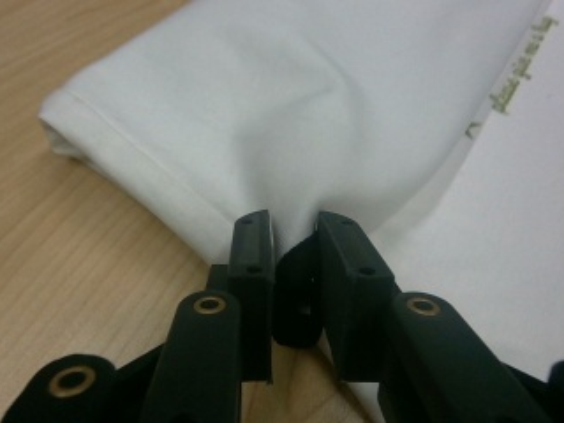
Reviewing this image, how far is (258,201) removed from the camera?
11.6cm

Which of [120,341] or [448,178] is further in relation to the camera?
[448,178]

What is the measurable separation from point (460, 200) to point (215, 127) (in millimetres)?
96

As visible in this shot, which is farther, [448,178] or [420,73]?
[420,73]

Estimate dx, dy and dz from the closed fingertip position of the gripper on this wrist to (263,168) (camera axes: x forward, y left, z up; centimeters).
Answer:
(1.2, 0.8, 2.2)

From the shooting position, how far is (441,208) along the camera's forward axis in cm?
14.3

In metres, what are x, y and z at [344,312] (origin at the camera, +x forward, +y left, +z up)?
(0.073, -0.012, -0.019)

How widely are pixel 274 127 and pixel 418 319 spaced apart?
9.6 cm

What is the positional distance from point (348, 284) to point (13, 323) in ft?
0.36

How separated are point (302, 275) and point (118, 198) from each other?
89mm

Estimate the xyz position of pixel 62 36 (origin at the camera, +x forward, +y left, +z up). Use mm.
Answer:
(213, 127, 102)

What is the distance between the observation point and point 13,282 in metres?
0.12

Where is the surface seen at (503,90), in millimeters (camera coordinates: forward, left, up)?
(187, -104, 57)

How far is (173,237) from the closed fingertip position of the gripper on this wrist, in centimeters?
4.6

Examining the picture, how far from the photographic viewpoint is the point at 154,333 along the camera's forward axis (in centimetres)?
11.6

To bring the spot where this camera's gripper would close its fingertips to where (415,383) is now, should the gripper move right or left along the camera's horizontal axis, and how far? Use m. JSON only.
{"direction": "right", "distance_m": 0.017}

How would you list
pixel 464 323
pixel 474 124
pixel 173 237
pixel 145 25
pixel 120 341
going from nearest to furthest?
pixel 464 323 → pixel 120 341 → pixel 173 237 → pixel 474 124 → pixel 145 25

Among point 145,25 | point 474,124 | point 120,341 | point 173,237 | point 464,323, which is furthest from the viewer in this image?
point 145,25

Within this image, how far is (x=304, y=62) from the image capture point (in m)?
0.17

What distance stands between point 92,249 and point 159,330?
0.04m

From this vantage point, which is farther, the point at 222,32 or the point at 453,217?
the point at 222,32

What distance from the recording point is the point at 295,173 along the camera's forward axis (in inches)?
4.82

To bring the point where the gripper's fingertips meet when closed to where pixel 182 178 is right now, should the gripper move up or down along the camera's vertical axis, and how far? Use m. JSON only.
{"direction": "up", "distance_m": 0.018}

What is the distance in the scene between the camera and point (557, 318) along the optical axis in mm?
123

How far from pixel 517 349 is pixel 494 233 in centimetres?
4.1

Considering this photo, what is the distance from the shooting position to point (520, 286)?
0.423 ft

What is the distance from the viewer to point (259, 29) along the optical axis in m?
0.18
